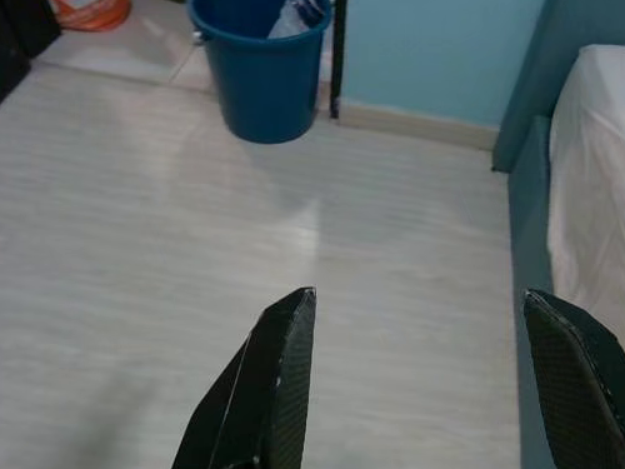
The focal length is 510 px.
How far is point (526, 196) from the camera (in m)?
1.051
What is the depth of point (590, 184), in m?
0.772
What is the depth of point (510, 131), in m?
1.156
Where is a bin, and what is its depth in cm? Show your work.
Position in the image: (266, 78)
Edges: (211, 71), (321, 38)
Size in pixels = sqrt((321 - 211)**2 + (71 - 38)**2) = 115 px
Real size ~ 24.5 cm
Depth = focal length * real size / size in pixels = 510 * 24.5 / 115 = 108.7 cm
